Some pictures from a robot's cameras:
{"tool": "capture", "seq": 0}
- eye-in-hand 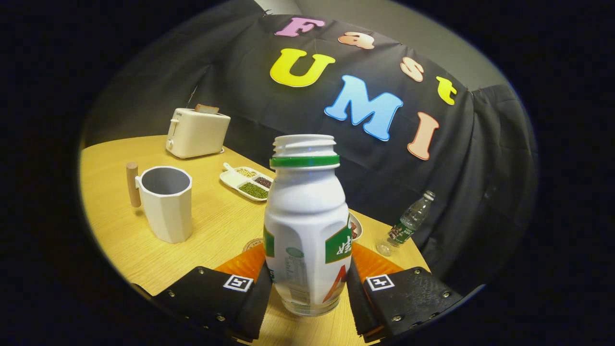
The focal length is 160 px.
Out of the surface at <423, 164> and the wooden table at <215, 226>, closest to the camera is the wooden table at <215, 226>.
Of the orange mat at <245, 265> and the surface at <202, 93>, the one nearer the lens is the orange mat at <245, 265>.
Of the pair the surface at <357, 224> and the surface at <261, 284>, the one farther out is the surface at <357, 224>.
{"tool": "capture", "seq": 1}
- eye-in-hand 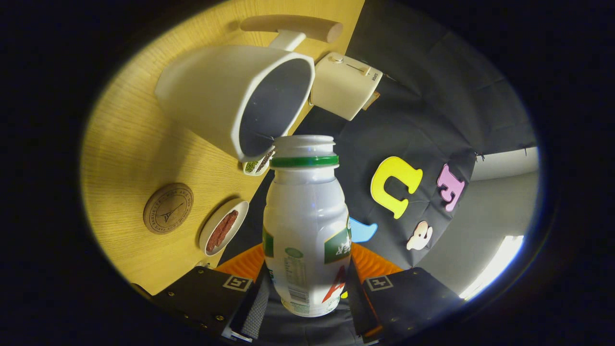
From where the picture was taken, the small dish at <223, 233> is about thirteen inches away.
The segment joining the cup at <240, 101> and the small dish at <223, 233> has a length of sixteen inches.
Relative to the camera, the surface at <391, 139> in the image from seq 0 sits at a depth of twenty-seven inches.
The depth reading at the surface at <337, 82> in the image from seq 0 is twenty-six inches.
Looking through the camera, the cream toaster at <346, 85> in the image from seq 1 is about thirteen inches away.
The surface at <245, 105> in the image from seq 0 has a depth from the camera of twenty-eight inches.
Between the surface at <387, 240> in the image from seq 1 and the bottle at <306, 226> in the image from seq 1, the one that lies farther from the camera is the surface at <387, 240> in the image from seq 1.
